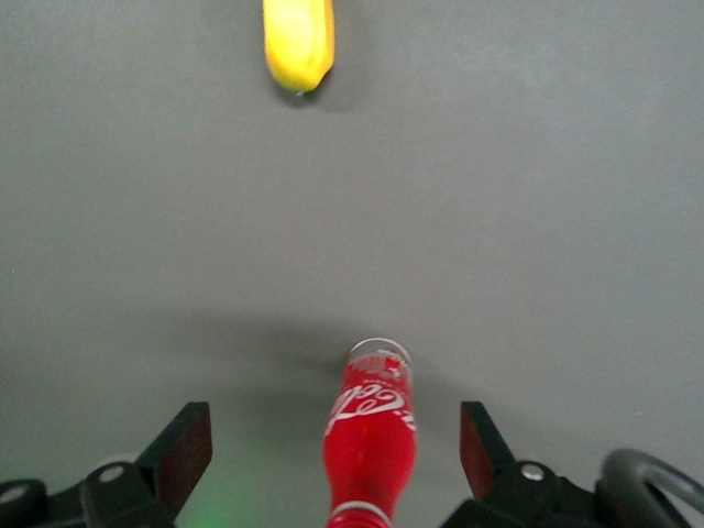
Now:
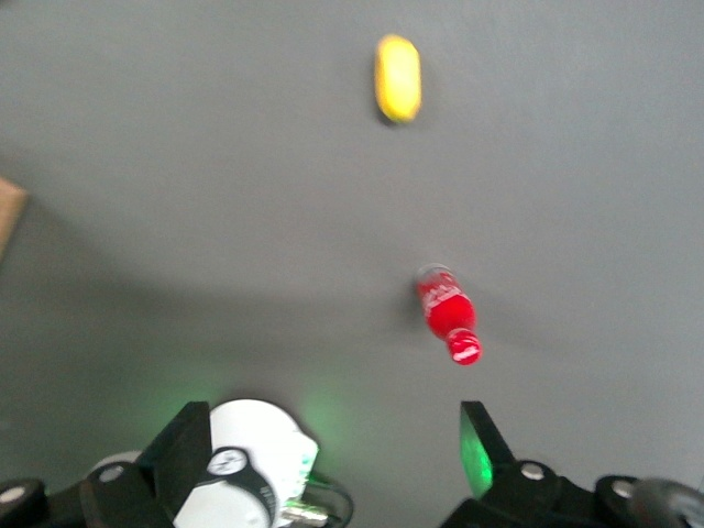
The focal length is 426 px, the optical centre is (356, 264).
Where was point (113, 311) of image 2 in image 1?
out of view
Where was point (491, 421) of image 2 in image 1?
on the gripper
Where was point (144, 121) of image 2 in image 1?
out of view
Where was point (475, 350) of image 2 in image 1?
out of view
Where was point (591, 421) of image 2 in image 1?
out of view
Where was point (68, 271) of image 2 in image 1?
out of view
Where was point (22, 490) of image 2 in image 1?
on the gripper
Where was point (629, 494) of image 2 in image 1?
on the gripper
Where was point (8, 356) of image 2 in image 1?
out of view
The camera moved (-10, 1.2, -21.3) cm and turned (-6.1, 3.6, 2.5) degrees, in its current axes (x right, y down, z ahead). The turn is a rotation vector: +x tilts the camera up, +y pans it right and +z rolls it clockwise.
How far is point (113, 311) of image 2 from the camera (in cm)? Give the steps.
In image 1: out of view, so can't triangulate
Depth by eye ≈ 56.1 cm
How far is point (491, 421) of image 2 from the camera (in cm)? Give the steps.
In image 1: it moves with the camera, so can't triangulate
Depth by eye ≈ 12.1 cm
